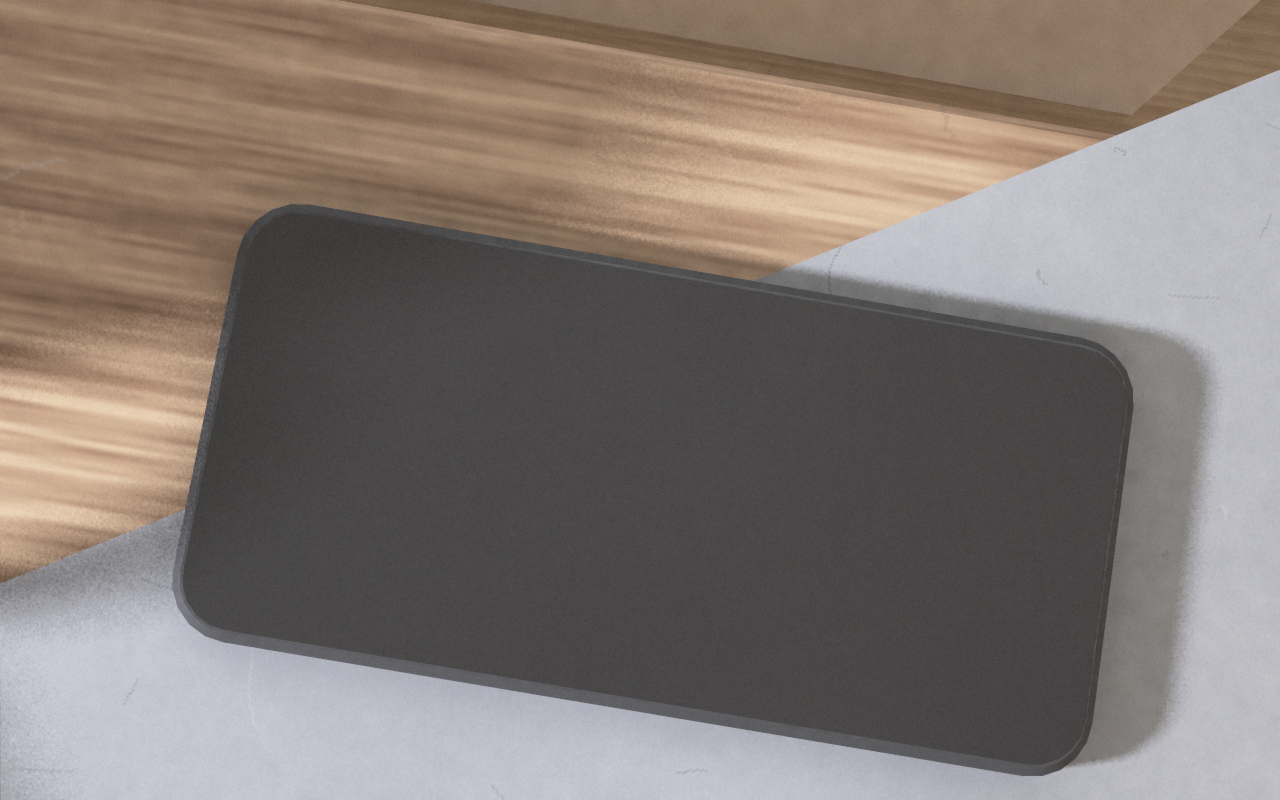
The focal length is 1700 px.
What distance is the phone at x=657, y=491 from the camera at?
271mm
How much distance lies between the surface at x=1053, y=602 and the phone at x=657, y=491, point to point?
66mm
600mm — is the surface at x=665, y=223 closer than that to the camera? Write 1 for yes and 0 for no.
1
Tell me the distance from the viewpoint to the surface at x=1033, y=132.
291mm
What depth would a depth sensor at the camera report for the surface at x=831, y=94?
290mm
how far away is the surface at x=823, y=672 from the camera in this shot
269mm
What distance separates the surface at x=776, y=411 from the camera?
274mm
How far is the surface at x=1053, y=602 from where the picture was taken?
272mm
